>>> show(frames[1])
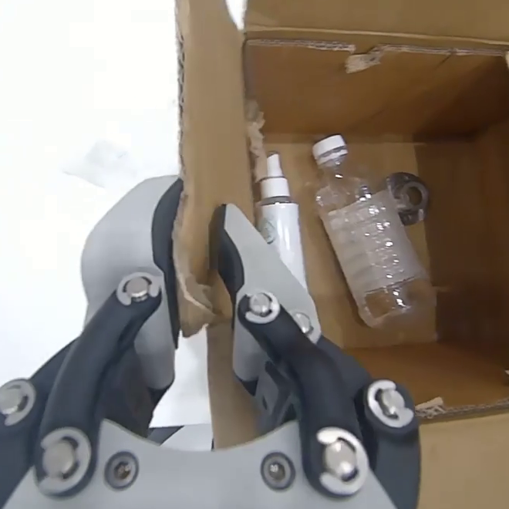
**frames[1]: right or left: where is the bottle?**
right

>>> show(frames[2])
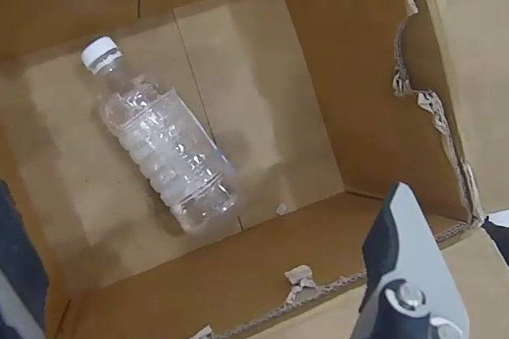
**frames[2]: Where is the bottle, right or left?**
left

